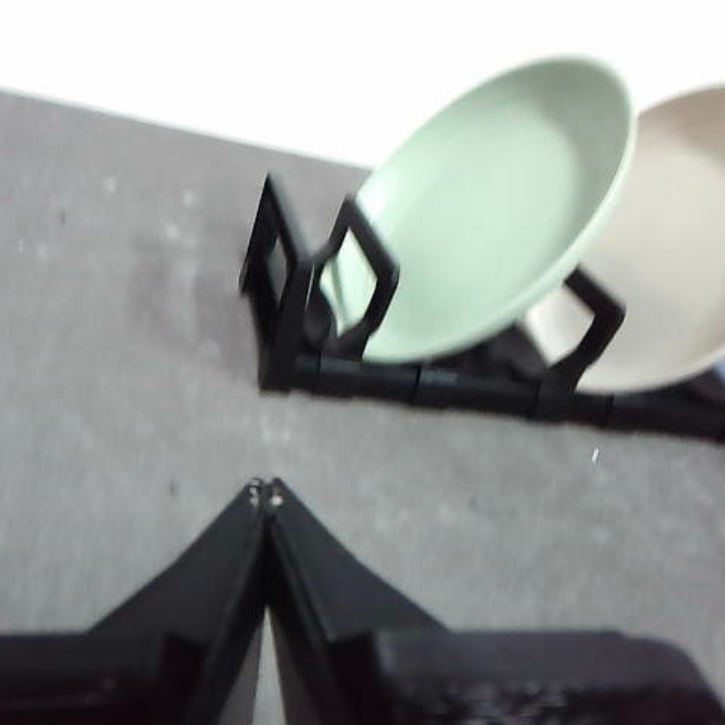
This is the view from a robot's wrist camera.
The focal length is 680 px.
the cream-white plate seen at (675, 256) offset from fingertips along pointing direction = 294 millimetres
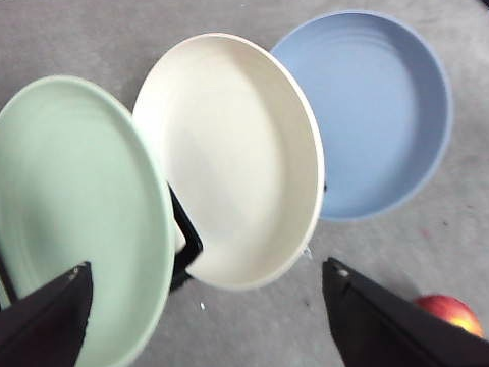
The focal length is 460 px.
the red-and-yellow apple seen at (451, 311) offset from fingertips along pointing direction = 237 millimetres
